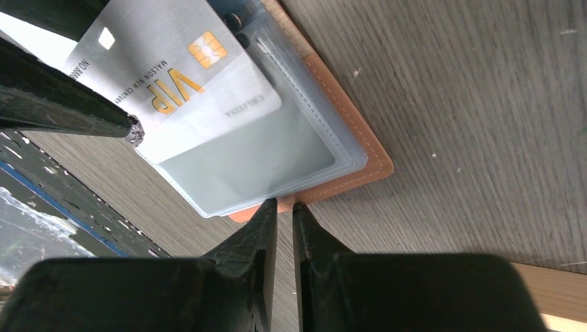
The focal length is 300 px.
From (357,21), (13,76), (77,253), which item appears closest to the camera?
(13,76)

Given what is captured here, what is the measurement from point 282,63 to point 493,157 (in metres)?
0.083

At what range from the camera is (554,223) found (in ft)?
0.390

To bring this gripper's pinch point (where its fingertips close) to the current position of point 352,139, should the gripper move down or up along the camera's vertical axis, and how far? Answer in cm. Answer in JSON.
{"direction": "up", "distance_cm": 2.9}

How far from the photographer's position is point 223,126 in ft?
0.380

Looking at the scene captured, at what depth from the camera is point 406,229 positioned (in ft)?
0.484

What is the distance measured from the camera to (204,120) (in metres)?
0.116

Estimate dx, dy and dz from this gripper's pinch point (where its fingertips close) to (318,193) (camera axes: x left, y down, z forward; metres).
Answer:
(-0.015, -0.008, -0.017)

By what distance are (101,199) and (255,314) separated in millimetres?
207

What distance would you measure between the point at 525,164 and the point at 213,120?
11.5 centimetres

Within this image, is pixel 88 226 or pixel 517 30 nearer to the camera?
pixel 517 30

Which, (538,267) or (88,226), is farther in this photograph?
(88,226)

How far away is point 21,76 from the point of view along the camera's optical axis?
0.222 feet

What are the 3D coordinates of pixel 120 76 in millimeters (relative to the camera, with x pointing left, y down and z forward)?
(62, -34, 109)

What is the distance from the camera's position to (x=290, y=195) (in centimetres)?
13.5

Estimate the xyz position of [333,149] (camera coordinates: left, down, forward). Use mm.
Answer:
(-16, -8, 111)

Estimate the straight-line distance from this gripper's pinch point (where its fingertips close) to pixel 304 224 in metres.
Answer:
0.043

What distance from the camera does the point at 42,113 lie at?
84 millimetres

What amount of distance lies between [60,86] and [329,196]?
0.103 metres

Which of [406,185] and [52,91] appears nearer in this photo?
[52,91]

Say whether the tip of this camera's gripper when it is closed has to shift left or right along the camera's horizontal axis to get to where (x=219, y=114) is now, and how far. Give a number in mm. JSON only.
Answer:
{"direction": "left", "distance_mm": 24}

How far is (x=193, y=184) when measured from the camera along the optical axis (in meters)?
0.144

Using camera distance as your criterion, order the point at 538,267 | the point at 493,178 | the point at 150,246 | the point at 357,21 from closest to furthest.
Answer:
the point at 357,21 < the point at 493,178 < the point at 538,267 < the point at 150,246

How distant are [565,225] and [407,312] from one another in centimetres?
13.2

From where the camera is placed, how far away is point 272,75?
99mm

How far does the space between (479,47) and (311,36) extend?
0.050 meters

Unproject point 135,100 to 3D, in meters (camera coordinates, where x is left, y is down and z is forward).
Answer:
(0.060, -0.027, 0.115)
